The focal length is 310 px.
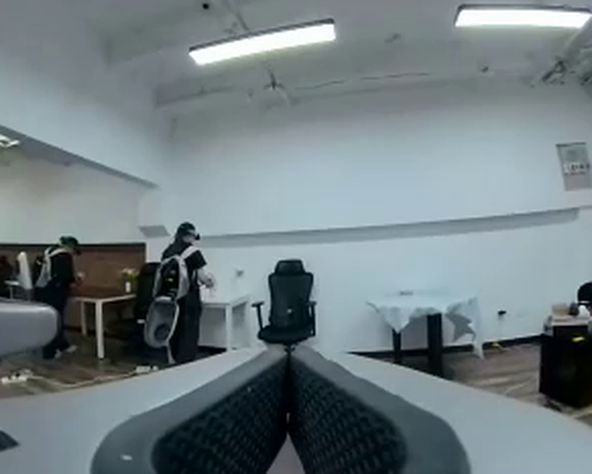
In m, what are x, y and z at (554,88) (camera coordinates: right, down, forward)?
(3.472, -1.866, 3.136)

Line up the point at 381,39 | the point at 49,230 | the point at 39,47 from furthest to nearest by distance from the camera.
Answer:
the point at 49,230, the point at 381,39, the point at 39,47

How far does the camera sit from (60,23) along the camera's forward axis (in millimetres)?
2169

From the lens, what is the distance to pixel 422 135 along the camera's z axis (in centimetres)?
354.0

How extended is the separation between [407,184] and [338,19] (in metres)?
2.032

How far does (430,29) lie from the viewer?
9.110 feet

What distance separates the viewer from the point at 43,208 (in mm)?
4868

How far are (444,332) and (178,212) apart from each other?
3.750 metres

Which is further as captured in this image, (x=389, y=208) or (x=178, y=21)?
(x=389, y=208)

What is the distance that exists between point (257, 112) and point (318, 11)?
170.0 centimetres

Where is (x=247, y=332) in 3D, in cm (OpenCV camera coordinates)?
(-61.3, 122.3, 388.0)

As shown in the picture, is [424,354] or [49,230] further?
[49,230]

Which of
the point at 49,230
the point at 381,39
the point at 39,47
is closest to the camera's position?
the point at 39,47

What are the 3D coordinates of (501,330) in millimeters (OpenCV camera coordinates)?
(2403, 1151, 3264)

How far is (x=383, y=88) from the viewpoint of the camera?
12.013 ft

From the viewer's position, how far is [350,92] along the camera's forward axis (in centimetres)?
376.3

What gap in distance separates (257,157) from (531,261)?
3689 millimetres

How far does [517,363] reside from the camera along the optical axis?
2715 millimetres

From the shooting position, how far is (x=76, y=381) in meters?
2.750

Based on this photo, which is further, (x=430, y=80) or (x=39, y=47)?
(x=430, y=80)

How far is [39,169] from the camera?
4993 millimetres

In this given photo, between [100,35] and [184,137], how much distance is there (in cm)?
183.1

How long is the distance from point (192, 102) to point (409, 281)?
143.71 inches
